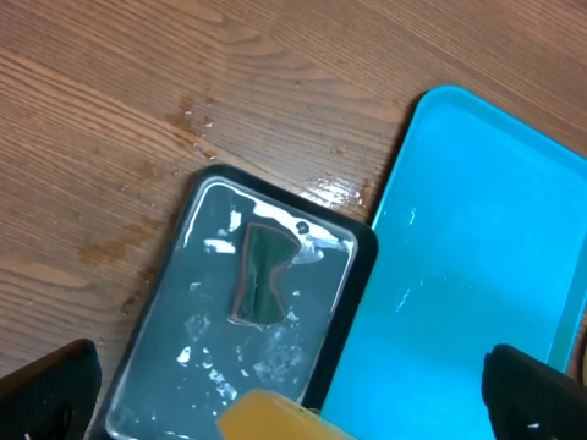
Is the tray at column 230, row 337 further left than the gripper is?
[a] No
[b] Yes
Answer:
b
Would a 20 centimetres advance of the TCP along its approach vector fall short of the blue plate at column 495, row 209?
[a] No
[b] Yes
Answer:
b
Should the jaws be shifted right to match up with the blue plate?
[a] Yes
[b] No
Answer:
a
How far away from the viewer does the tray at column 230, row 337 sit?
[a] 38 centimetres
[b] 23 centimetres
Answer:
a
